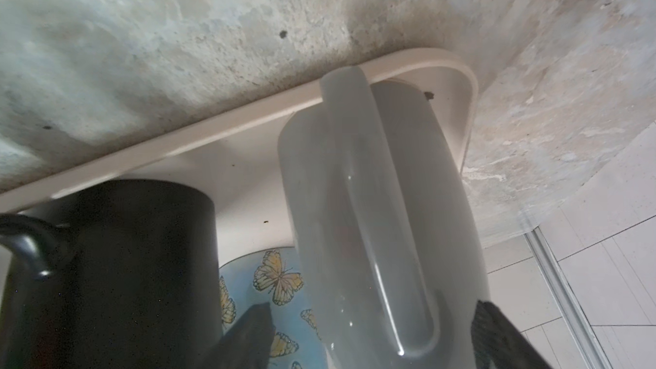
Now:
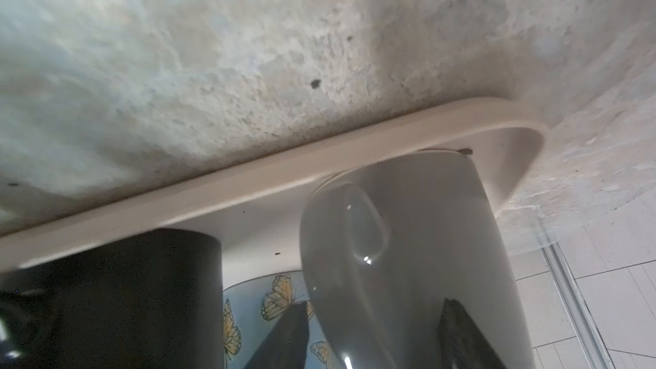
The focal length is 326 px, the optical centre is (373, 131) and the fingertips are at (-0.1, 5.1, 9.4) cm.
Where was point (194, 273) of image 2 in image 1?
[191, 221]
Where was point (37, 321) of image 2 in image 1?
[62, 250]
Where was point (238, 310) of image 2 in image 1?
[233, 284]
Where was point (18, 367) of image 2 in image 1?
[48, 285]
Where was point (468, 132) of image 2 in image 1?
[404, 70]
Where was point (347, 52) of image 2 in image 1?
[304, 6]
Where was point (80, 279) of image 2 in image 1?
[99, 222]
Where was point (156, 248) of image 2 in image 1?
[160, 197]
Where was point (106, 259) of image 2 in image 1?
[120, 205]
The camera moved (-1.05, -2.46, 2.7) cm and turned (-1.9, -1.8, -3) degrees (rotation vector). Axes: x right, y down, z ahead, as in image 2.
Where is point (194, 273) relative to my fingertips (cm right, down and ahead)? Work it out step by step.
Same point in image 1: (191, 221)
Lens distortion: small
With the camera's turn undone = (191, 221) rotated by (1.9, 1.8, 3) degrees = (202, 199)
Parallax in y = 199 − 273 = -74 px
Pixels from centre = 199 − 131 = 68 px
Depth = (focal length × move down − pixels from centre × move ahead) ÷ parallax = (326 × (-2.46) − 68 × 2.7) ÷ (-74) = (-801.96 − 183.6) ÷ (-74) = -985.56 ÷ (-74) = 13.3 cm
Right of the camera ≈ -7.3 cm
Down from the camera ≈ 5.4 cm
Offset = (right, down, depth) − fingertips = (-7.3, 5.4, 13.3) − (-0.1, 5.1, 9.4) = (-7.2, 0.3, 3.9) cm
Would closing now pinch that exact spot? no
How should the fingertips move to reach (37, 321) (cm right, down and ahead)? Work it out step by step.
Same point in image 1: (62, 250)
Lens distortion: small
With the camera's turn undone = (62, 250) rotated by (1.9, 1.8, 3) degrees = (79, 219)
Parallax in y = 219 − 321 = -102 px
Pixels from centre = 219 − 131 = 88 px
Depth = (focal length × move down − pixels from centre × move ahead) ÷ parallax = (326 × (-2.46) − 88 × 2.7) ÷ (-102) = (-801.96 − 237.6) ÷ (-102) = -1039.56 ÷ (-102) = 10.2 cm
Right of the camera ≈ -10.6 cm
Down from the camera ≈ 5.5 cm
Offset = (right, down, depth) − fingertips = (-10.6, 5.5, 10.2) − (-0.1, 5.1, 9.4) = (-10.5, 0.4, 0.8) cm
Would closing now pinch that exact spot? no
